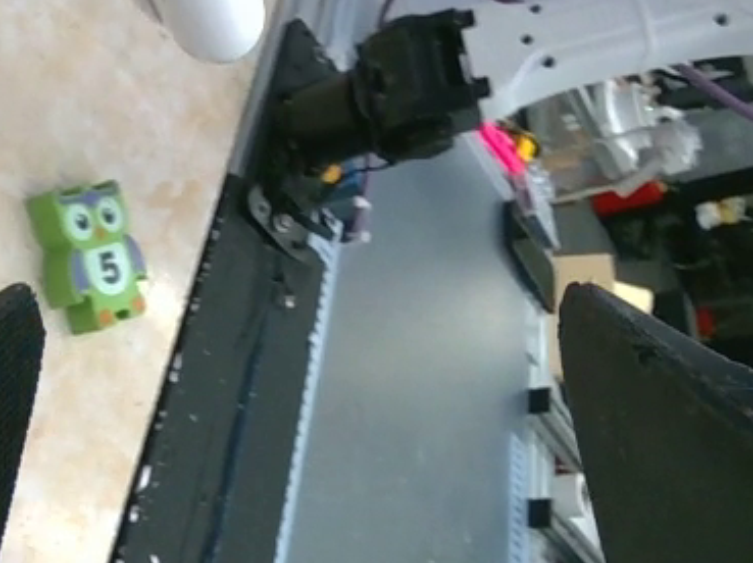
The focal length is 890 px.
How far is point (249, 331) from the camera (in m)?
0.548
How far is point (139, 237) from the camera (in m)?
0.485
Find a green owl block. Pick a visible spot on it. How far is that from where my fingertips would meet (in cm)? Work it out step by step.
Where the fingertips would meet: pixel (302, 306), depth ≈ 14.9 cm
Green owl block: pixel (88, 256), depth ≈ 42.2 cm
Ahead = object depth - fingertip depth = 42.2 - 14.9 = 27.3 cm
Right of the fingertips ≈ -10.2 cm
Down from the fingertips ≈ 1.1 cm
Distance = √(ahead² + right² + down²) = √(27.3² + (-10.2)² + 1.1²) = 29.2 cm
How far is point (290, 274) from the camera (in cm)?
60.1
